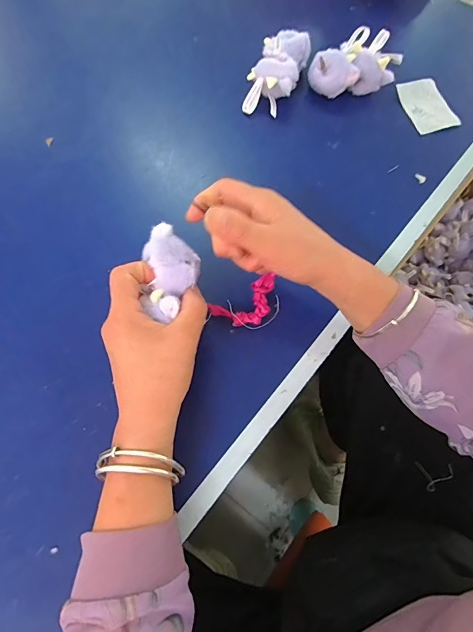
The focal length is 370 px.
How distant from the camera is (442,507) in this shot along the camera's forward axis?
1.349 feet

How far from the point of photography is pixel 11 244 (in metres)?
0.410

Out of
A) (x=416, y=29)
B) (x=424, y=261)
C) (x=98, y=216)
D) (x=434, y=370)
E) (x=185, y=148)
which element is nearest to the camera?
(x=434, y=370)

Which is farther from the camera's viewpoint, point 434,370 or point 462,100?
point 462,100

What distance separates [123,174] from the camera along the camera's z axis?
0.453m

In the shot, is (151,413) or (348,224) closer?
(151,413)

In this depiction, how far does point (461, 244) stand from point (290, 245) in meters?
0.837

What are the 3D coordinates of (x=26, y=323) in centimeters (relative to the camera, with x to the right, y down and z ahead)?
(-21.6, 0.8, 37.6)

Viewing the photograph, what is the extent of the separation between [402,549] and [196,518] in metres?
0.217

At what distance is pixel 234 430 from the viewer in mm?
349

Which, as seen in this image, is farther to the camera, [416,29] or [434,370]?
[416,29]

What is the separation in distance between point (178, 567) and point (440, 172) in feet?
1.661

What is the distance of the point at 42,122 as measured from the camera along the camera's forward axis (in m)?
0.478

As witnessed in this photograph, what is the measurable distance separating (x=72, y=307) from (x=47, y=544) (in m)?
0.213

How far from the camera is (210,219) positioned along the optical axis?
268 mm

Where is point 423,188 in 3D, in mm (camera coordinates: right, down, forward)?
(230, -157, 451)

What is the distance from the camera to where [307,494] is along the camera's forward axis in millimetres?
814

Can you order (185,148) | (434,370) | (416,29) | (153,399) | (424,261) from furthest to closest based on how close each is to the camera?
(424,261), (416,29), (185,148), (434,370), (153,399)

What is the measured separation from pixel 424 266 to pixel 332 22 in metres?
0.607

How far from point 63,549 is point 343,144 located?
52.7 centimetres

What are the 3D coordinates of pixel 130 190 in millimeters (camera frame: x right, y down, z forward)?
(-129, -152, 445)

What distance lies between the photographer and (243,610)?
1.343 feet

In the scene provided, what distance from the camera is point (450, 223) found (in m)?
0.968
